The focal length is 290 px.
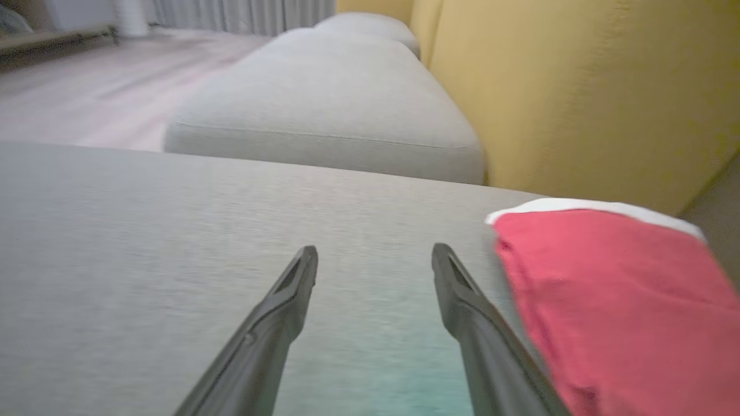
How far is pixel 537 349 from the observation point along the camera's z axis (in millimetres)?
152

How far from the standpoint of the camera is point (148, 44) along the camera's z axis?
2.214m

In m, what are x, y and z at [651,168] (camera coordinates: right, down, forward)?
(0.402, -0.089, 0.392)

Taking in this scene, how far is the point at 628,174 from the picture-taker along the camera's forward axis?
1.309ft

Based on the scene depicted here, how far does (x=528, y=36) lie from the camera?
17.67 inches

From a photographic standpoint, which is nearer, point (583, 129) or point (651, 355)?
point (651, 355)

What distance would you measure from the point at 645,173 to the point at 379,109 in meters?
0.418

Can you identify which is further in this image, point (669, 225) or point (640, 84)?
point (640, 84)

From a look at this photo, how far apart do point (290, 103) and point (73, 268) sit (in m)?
0.404

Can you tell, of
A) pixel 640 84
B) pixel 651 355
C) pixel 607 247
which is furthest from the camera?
pixel 640 84

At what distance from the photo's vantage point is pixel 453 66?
2.825 feet

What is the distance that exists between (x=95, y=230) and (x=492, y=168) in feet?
1.774

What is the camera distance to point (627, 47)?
0.312 m

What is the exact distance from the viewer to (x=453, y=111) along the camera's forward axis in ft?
1.895

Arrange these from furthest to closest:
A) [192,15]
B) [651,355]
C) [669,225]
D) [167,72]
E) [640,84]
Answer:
[192,15], [167,72], [640,84], [669,225], [651,355]

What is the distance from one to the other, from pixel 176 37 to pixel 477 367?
137.78 inches

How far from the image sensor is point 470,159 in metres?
0.506

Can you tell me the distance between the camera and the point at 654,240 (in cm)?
17.3

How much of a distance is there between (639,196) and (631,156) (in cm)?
7.9

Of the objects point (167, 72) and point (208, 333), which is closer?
point (208, 333)

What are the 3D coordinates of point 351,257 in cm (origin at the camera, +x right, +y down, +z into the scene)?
(-1.3, 1.8, 19.1)

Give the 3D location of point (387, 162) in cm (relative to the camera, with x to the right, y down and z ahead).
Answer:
(2.8, -11.6, 48.5)

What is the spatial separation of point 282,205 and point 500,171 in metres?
0.412
